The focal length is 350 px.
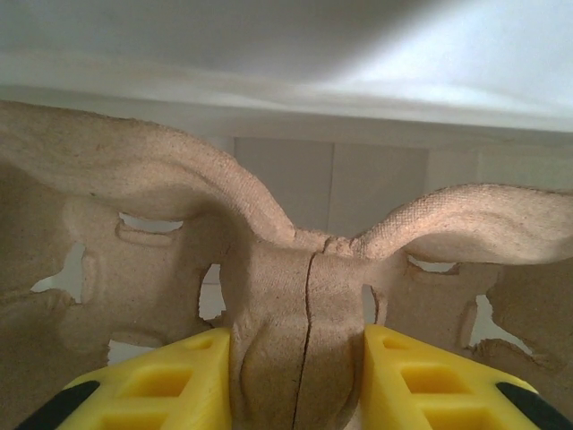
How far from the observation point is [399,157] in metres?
0.253

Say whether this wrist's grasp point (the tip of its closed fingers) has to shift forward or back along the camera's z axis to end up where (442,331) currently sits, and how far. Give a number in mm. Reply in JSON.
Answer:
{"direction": "forward", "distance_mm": 17}

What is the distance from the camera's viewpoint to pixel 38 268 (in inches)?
3.84

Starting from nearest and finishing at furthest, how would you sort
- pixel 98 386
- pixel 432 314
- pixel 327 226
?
pixel 98 386, pixel 432 314, pixel 327 226

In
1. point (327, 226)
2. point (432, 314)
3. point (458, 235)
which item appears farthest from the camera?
point (327, 226)

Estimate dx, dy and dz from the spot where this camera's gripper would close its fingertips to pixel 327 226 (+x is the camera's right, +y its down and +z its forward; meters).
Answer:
(0.025, -0.027, 0.166)

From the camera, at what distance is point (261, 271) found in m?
0.081

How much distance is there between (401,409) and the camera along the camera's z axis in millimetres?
56

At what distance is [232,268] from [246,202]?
0.086 ft

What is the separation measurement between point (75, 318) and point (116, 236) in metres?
0.030

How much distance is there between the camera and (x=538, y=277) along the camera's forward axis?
4.27 inches

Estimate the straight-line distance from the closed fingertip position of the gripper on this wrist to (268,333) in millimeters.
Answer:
18

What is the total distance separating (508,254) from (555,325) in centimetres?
4.5

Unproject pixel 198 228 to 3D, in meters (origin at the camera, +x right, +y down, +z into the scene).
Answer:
(-0.026, 0.004, 0.099)

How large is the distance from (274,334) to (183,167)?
4.1 centimetres

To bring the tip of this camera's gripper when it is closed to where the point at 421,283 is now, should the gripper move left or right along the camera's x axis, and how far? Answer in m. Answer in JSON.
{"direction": "right", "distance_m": 0.038}

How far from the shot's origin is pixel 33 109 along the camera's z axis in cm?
7.0

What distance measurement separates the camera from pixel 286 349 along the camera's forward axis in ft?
0.255

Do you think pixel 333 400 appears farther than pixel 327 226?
No

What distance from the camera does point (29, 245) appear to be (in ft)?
0.303

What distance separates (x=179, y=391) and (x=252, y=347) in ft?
0.057

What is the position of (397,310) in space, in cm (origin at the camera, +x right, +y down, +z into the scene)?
(3.3, 2.9, 10.6)

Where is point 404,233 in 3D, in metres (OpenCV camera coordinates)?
(0.025, 0.004, 0.077)

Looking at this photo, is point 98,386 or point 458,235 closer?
point 98,386

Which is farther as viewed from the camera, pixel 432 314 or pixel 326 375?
pixel 432 314

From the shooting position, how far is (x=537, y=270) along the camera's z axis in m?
0.108

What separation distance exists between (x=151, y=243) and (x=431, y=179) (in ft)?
0.708
